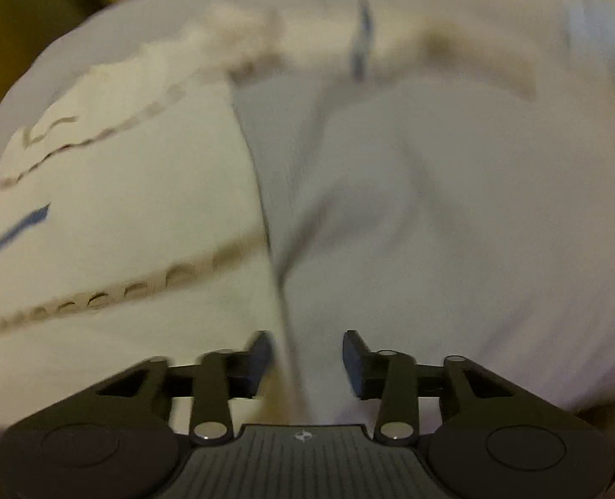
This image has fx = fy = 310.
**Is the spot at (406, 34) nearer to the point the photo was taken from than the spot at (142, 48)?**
Yes

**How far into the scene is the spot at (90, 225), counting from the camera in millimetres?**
231

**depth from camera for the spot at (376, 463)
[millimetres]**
45

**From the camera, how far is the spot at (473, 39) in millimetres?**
277

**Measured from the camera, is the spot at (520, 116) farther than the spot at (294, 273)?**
Yes

